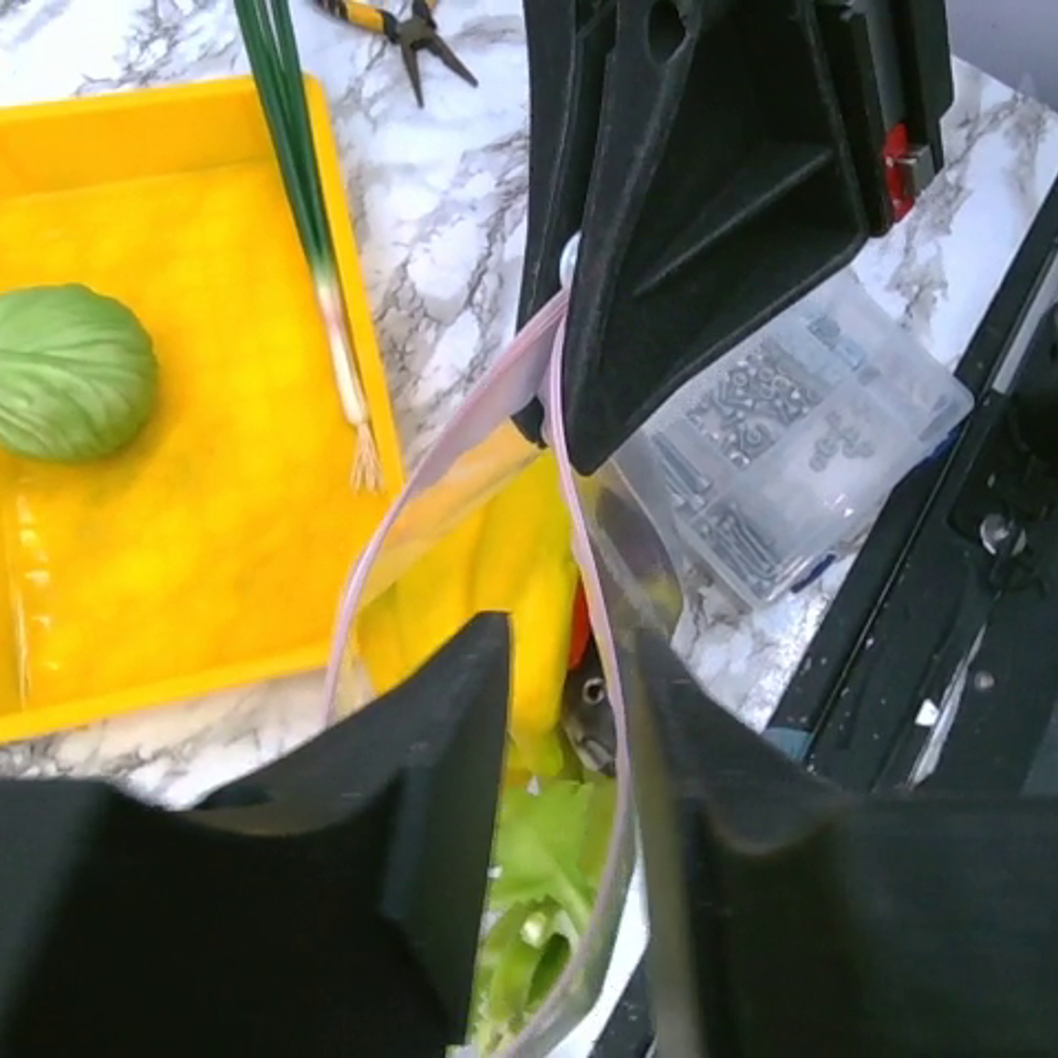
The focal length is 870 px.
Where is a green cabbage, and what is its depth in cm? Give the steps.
Position in the image: (58, 369)
Edges: (56, 287), (56, 459)
Size in pixels = 459 − 287 = 172 px
True size ≈ 9.2 cm
Depth = focal length × true size ÷ size in pixels = 870 × 9.2 ÷ 172 = 46.5 cm
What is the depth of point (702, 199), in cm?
17.0
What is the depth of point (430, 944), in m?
0.085
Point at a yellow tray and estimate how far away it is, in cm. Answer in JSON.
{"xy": [170, 571], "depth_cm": 50.0}
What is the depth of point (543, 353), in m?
0.176
